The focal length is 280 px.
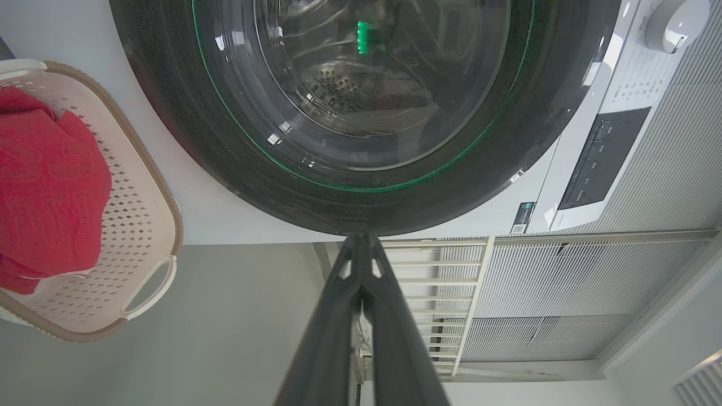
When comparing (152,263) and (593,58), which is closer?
(593,58)

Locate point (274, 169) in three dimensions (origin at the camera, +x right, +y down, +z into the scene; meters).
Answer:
(-0.123, -0.063, 0.384)

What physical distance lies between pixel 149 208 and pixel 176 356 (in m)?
0.41

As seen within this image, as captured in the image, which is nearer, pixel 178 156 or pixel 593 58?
pixel 593 58

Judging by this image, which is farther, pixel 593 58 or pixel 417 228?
pixel 417 228

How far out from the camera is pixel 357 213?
40.2 centimetres

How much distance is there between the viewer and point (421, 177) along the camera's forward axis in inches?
15.04

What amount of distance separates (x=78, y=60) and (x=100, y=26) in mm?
64

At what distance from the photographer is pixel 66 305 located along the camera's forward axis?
0.35m

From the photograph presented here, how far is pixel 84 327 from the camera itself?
1.099 feet

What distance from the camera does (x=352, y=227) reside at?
40.2 cm

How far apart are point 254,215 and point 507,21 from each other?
41.1cm

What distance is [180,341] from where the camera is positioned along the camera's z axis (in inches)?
24.86

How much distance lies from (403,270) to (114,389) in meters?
1.46

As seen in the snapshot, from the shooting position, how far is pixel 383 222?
400 mm

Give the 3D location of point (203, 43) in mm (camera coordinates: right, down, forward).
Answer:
(-178, -193, 298)

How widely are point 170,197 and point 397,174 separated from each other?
0.35m

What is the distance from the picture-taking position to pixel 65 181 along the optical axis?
0.29 meters

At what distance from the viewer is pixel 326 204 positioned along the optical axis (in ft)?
1.31

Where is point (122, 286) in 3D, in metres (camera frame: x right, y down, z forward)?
(-0.368, 0.113, 0.402)

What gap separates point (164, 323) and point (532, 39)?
803 mm
